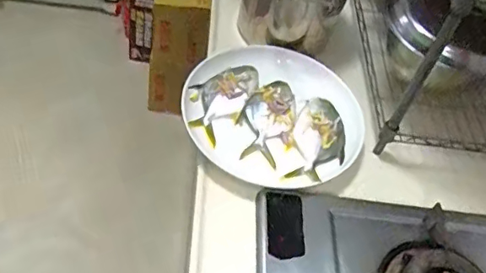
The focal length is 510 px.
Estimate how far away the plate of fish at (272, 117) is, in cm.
82.6
